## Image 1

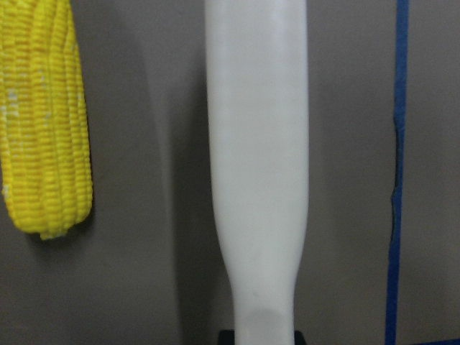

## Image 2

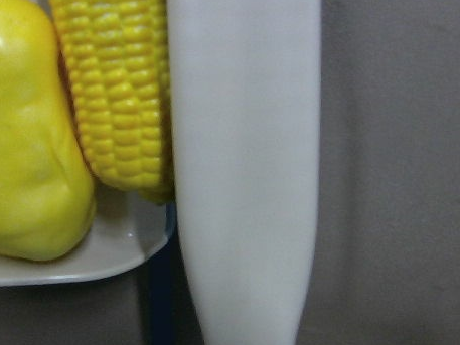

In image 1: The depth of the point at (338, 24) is 24.7 cm.
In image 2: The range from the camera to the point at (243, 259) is 11.3 cm.
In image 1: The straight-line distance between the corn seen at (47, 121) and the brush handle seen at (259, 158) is 14.7 cm.
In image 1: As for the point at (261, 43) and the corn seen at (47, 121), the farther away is the corn seen at (47, 121).
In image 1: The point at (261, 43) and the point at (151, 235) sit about 19.2 cm from each other.
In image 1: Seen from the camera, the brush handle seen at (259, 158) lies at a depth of 11.1 cm.
